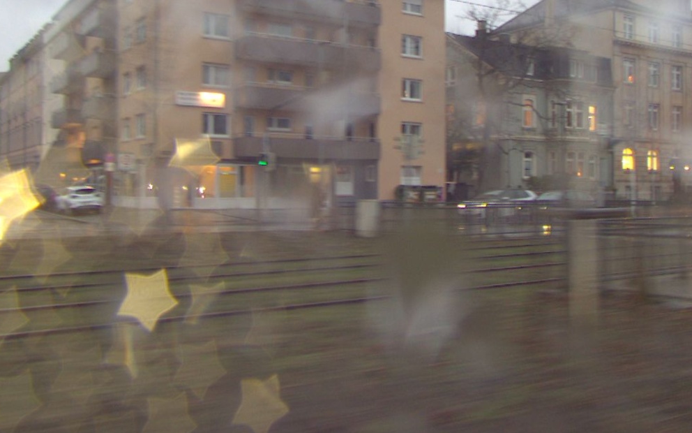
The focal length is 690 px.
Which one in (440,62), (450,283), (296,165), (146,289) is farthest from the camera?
(440,62)

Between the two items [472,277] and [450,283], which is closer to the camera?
[450,283]

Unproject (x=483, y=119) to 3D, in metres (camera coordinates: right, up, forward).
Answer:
(9.48, 6.51, 47.84)

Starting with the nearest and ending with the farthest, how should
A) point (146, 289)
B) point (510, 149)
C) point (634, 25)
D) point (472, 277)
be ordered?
point (146, 289)
point (472, 277)
point (510, 149)
point (634, 25)

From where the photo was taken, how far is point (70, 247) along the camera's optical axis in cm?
1483

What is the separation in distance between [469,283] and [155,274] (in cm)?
489

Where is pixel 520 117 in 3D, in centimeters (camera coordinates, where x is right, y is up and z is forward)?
(1333, 734, 5336)

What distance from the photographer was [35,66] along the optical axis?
2648 inches

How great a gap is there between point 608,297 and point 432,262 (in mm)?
4334

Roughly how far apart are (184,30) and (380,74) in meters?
12.9

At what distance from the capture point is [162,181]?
3781 cm

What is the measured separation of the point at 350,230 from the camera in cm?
1994

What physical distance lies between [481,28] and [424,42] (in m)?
3.84

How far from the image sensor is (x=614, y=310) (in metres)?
8.04

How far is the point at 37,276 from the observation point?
10746 millimetres

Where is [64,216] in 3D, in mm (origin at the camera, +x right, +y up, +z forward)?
(-15189, 7, 36363)

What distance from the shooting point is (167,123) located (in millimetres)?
37485

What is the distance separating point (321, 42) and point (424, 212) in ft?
80.5

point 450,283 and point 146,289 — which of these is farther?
point 450,283

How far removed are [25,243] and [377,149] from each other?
3061cm

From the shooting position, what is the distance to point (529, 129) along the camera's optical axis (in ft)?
177

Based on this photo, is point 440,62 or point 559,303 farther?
point 440,62

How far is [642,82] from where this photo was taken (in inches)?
2439
